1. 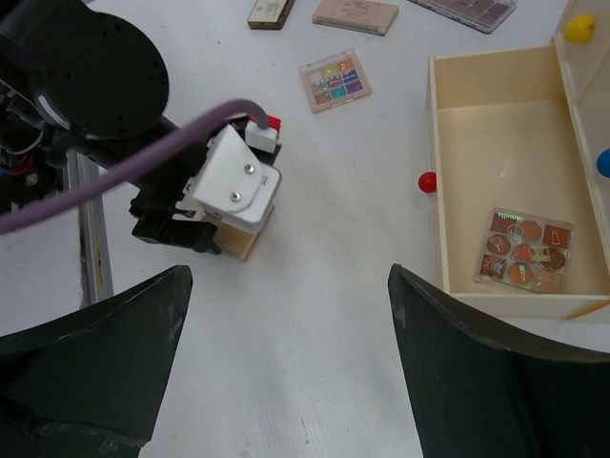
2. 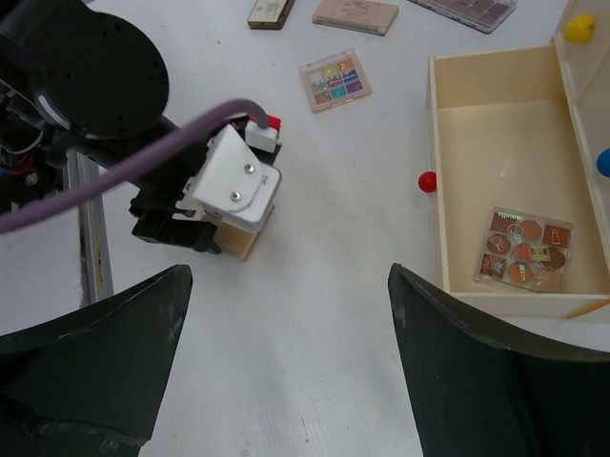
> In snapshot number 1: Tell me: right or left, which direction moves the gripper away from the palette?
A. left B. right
A.
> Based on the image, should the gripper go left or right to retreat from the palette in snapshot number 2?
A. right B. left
B.
